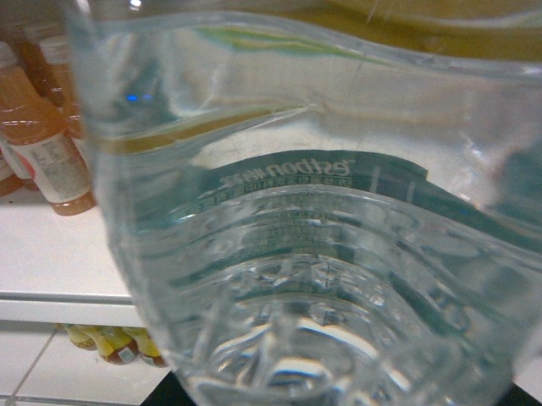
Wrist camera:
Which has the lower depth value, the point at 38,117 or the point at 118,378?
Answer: I'd say the point at 38,117.
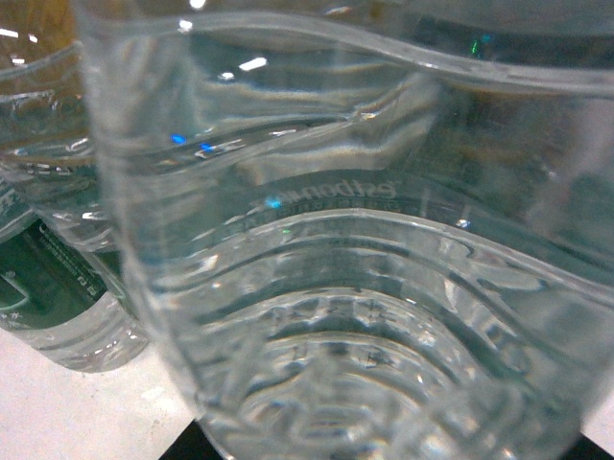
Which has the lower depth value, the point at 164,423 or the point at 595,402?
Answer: I'd say the point at 595,402.
